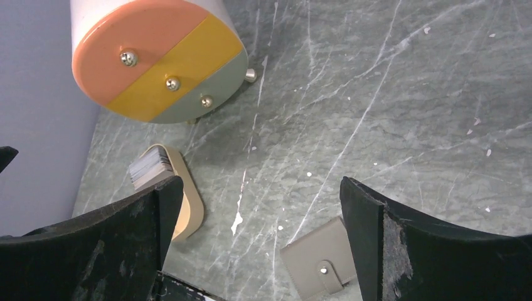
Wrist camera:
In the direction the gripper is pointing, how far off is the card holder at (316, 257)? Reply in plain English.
For the fingertips to be even with the card holder at (316, 257), the arm must advance 1.8 in.
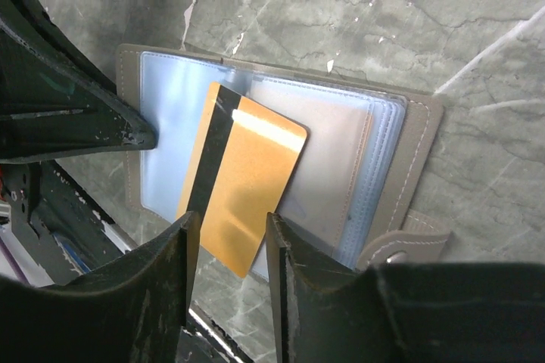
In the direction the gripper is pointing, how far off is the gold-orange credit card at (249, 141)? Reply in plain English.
For the fingertips to be even with the gold-orange credit card, the arm must advance 1.3 in.
